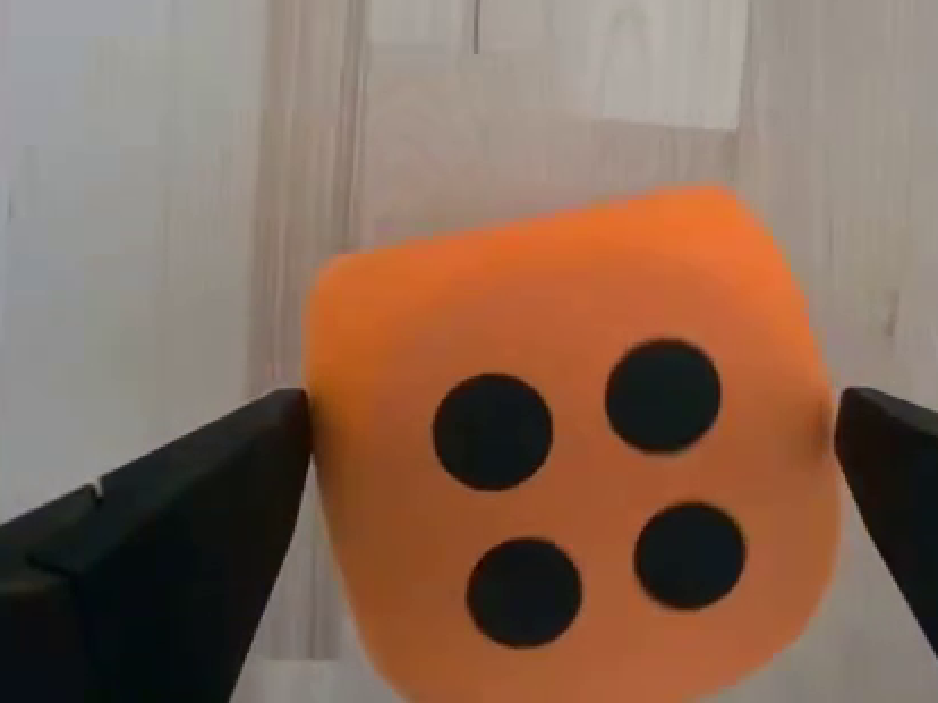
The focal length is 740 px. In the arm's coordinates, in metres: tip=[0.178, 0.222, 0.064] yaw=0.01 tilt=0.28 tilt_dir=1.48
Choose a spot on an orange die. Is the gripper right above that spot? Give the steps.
Orange die: pixel (565, 456)
Going straight down, the gripper lands at: (587, 425)
Offset right in the image ≈ -0.003 m
Offset up in the image ≈ -0.004 m
Image right, in the arm's axes = (cos(yaw), sin(yaw)) = (cos(0.01), sin(0.01)) = (1.000, 0.010)
Image up, in the arm's axes = (-sin(yaw), cos(yaw)) = (-0.010, 1.000)
Move = offset right × image right + offset up × image up = -0.003 × (1.000, 0.010) + (-0.004) × (-0.010, 1.000) = (-0.003, -0.004) m
New position = tip + move = (0.178, 0.222) + (-0.003, -0.004) = (0.175, 0.218) m
Length of the move = √((-0.003)² + (-0.004)²) = 0.005 m
Lined up (within 0.02 m)? 0.005 < 0.02, so yes
